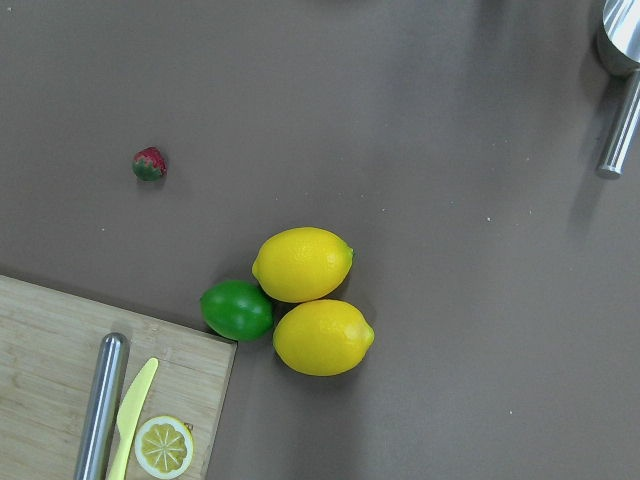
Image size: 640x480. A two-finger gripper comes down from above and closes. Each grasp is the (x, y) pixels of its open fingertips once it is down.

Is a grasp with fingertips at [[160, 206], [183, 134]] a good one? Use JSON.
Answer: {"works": false, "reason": "slips"}

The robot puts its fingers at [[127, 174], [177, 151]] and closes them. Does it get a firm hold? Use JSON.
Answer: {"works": true}

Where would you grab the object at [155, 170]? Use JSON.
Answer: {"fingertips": [[120, 171], [188, 159]]}

